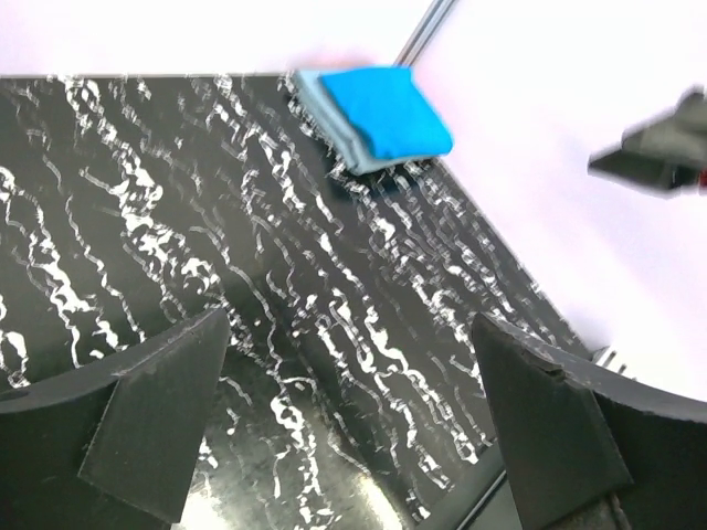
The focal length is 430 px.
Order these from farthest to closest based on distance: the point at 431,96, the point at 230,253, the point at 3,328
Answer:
the point at 431,96
the point at 230,253
the point at 3,328

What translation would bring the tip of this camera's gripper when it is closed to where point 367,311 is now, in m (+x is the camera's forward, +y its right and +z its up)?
(0.446, 0.019, -0.040)

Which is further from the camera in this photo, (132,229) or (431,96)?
(431,96)

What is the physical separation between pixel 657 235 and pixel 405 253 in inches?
17.01

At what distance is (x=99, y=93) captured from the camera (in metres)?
0.57

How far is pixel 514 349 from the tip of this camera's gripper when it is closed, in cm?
5.6

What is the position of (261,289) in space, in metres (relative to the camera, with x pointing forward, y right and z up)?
(0.534, -0.116, -0.026)

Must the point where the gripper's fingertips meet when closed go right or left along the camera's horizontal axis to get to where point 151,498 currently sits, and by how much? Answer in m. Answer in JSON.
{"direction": "left", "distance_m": 0.044}

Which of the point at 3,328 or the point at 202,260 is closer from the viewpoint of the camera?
the point at 3,328

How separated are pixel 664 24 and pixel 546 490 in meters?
0.80

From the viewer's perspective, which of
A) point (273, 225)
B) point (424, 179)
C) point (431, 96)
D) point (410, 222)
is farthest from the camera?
point (431, 96)

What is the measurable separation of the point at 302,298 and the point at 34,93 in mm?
416

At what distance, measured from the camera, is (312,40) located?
0.76m

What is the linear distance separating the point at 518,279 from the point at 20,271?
74.3 centimetres

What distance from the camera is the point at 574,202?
0.80 meters

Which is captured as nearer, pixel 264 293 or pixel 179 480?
pixel 179 480

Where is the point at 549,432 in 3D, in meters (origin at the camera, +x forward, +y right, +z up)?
(0.094, 0.043, -0.036)

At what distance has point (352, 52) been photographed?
84.6cm

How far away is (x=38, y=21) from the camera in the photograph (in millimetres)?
493

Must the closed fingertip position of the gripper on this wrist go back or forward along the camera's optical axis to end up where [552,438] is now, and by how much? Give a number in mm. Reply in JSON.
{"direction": "back", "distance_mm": 56}

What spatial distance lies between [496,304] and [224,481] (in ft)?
1.68

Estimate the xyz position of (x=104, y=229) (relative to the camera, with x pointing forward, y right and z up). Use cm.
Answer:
(47.9, -28.1, 4.5)

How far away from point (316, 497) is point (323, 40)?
2.395 feet

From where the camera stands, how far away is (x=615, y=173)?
0.42 meters

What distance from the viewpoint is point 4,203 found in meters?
0.44

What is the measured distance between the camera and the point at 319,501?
1.440 ft

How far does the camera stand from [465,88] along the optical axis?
2.887 feet
